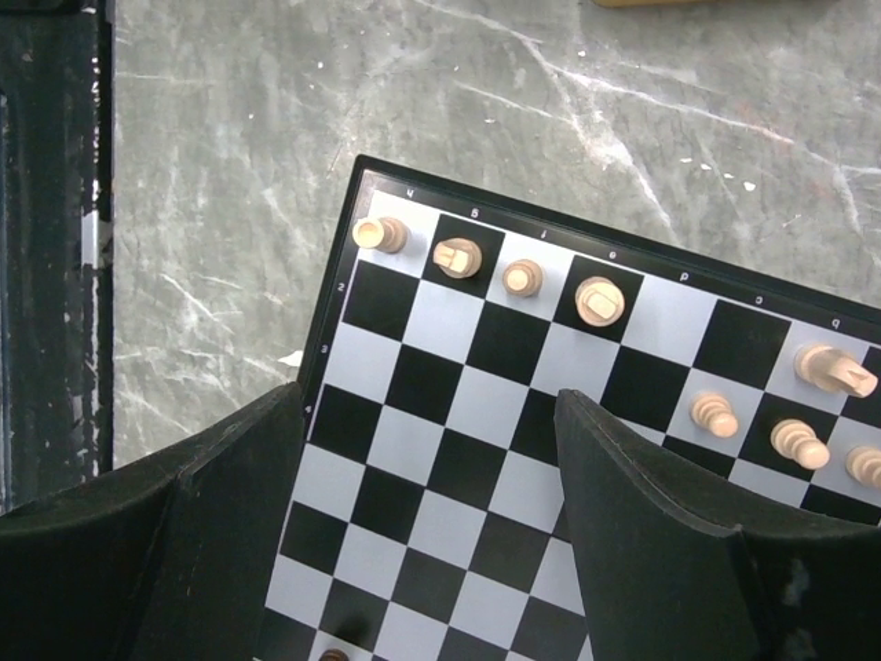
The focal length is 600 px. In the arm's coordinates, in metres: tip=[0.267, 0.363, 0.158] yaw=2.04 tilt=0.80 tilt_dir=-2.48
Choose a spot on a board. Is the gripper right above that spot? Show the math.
Board: at (423, 574)
Going straight down, the gripper lands at: (492, 344)
Offset right in the image ≈ -0.034 m
Offset up in the image ≈ -0.116 m
Image right, in the arm's axes = (cos(yaw), sin(yaw)) = (cos(2.04), sin(2.04)) = (-0.452, 0.892)
Image up, in the arm's axes = (-sin(yaw), cos(yaw)) = (-0.892, -0.452)
Move = offset right × image right + offset up × image up = -0.034 × (-0.452, 0.892) + (-0.116) × (-0.892, -0.452) = (0.119, 0.022) m
Target = tip + move = (0.267, 0.363) + (0.119, 0.022) = (0.386, 0.385) m
Distance to move = √(0.119² + 0.022²) = 0.121 m
Lined up (within 0.02 m)? 0.121 ≥ 0.02, so no
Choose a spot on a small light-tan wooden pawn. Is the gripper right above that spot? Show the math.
Small light-tan wooden pawn: at (873, 468)
Going straight down, the gripper lands at: (492, 344)
Offset right in the image ≈ 0.155 m
Offset up in the image ≈ -0.046 m
Image right, in the arm's axes = (cos(yaw), sin(yaw)) = (cos(2.04), sin(2.04)) = (-0.452, 0.892)
Image up, in the arm's axes = (-sin(yaw), cos(yaw)) = (-0.892, -0.452)
Move = offset right × image right + offset up × image up = 0.155 × (-0.452, 0.892) + (-0.046) × (-0.892, -0.452) = (-0.029, 0.159) m
Target = tip + move = (0.267, 0.363) + (-0.029, 0.159) = (0.238, 0.522) m
Distance to move = √((-0.029)² + 0.159²) = 0.162 m
Lined up (within 0.02 m)? 0.162 ≥ 0.02, so no
